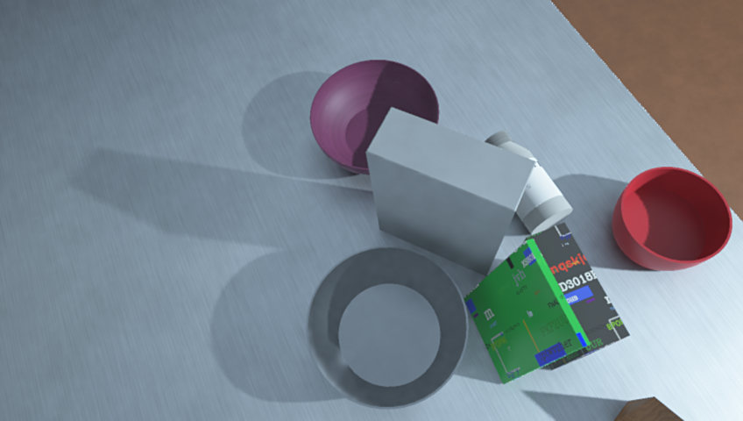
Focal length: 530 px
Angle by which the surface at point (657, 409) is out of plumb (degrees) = 26
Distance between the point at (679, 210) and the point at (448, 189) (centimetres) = 27.4
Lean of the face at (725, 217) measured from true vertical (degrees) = 2
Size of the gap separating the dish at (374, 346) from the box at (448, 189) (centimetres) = 2.0
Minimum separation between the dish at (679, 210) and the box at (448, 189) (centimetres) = 10.0
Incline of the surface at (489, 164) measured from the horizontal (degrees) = 0
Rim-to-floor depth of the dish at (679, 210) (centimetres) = 3.4
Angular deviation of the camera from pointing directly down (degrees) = 24
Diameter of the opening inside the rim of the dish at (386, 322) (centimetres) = 13.2
